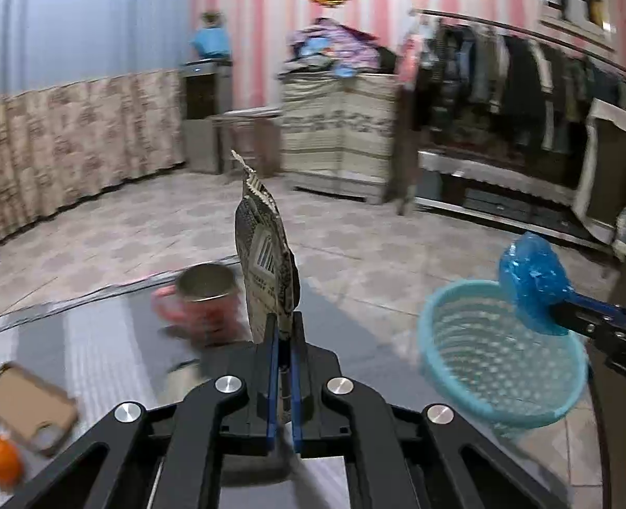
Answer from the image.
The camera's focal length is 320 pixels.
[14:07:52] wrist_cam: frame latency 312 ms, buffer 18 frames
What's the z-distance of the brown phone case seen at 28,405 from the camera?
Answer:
That's 0.207 m.
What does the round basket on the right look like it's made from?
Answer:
It looks like it's made of plastic.
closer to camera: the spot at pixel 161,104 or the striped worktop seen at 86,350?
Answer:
That's the striped worktop seen at 86,350.
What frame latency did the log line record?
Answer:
312 ms
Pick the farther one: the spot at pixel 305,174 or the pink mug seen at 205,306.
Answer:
It would be the spot at pixel 305,174.
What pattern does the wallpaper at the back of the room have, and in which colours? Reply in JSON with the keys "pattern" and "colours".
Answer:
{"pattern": "vertical stripes", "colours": ["pink", "white"]}
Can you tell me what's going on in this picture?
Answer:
A black gripper holds up a crumpled printed packet above a striped cloth, in a tiled room with a basket, a mug and a rack of clothes.
